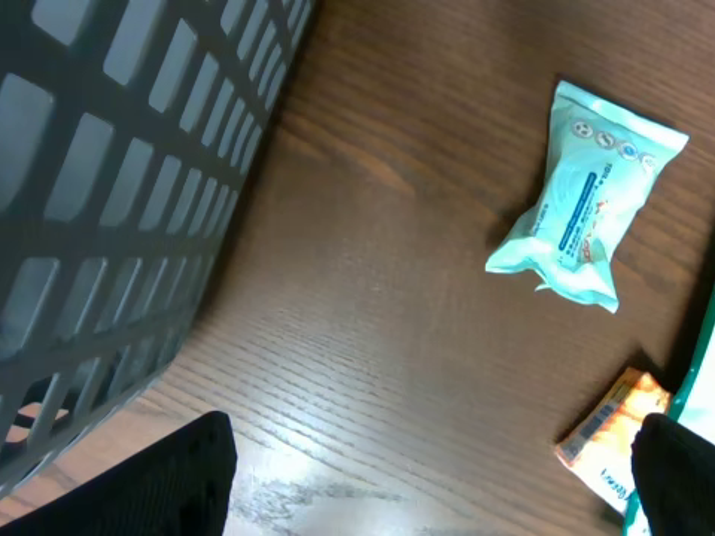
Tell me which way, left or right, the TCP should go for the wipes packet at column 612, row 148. right
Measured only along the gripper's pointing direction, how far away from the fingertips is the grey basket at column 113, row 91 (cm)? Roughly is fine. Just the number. 5
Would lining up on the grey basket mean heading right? No
